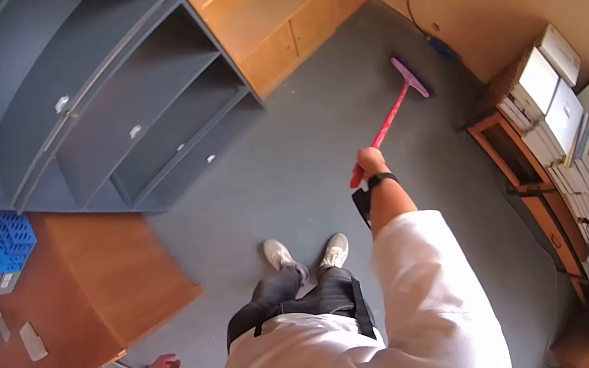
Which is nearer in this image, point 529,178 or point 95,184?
point 95,184

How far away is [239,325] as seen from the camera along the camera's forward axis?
676 millimetres

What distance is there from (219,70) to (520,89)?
112.4cm

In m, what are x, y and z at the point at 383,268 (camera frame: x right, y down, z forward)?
(0.123, 0.117, 0.369)

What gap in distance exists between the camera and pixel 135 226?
1362 millimetres

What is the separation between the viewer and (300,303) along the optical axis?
703 mm

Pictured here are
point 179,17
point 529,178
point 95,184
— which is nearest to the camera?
point 179,17

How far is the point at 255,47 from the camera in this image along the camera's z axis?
1087 millimetres

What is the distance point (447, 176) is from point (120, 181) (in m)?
1.49

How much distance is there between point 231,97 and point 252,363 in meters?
0.97

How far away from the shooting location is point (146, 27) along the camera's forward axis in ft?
1.71

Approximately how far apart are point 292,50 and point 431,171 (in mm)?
902

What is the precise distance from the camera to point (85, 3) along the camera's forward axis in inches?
20.71

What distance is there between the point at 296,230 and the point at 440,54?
1.30 m

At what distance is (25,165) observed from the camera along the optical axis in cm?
62.6

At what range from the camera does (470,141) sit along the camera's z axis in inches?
53.07

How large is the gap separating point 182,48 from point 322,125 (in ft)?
2.90

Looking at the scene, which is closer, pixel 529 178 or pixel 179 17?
pixel 179 17

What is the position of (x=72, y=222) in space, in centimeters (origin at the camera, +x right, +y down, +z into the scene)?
(-89.3, 19.4, 91.4)

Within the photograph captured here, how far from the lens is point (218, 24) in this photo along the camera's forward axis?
3.254ft

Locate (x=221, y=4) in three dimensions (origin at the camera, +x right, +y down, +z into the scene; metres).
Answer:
(-0.281, -0.719, 0.966)

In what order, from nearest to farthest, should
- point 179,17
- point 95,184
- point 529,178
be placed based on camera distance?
point 179,17 < point 95,184 < point 529,178
